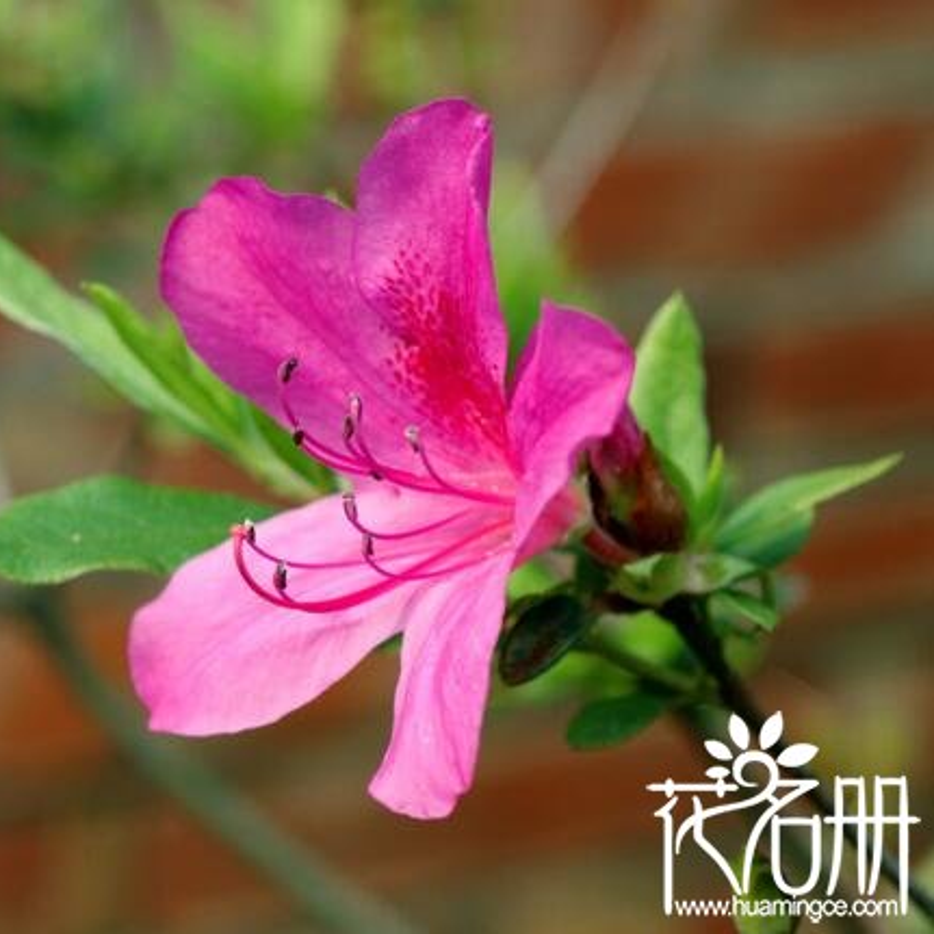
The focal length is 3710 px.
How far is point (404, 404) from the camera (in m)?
0.289
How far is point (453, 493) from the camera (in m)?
0.290
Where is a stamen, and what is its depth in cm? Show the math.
Pixel: (356, 594)
Opposite edges: (248, 586), (493, 553)
Size in pixels = √((493 - 248)² + (586 - 553)²) = 247 px
Real size ≈ 1.9 cm
Distance from the camera = focal length × real size / size in pixels = 3710 × 1.9 / 247 = 28.5 cm
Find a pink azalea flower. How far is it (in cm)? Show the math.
Pixel: (397, 445)
Opposite edges: (371, 789), (423, 107)
Size in pixels = √((423 - 371)² + (789 - 107)²) = 684 px
Real size ≈ 5.2 cm
Distance from the camera = focal length × real size / size in pixels = 3710 × 5.2 / 684 = 28.2 cm
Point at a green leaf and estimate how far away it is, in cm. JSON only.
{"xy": [135, 360], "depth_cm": 30.4}
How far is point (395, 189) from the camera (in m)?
0.273
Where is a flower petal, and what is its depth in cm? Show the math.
Pixel: (434, 269)
Opposite edges: (417, 109), (456, 447)
Size in pixels = √((456 - 417)² + (447 - 109)²) = 340 px
Real size ≈ 2.5 cm
Distance from the camera = focal length × real size / size in pixels = 3710 × 2.5 / 340 = 27.3 cm
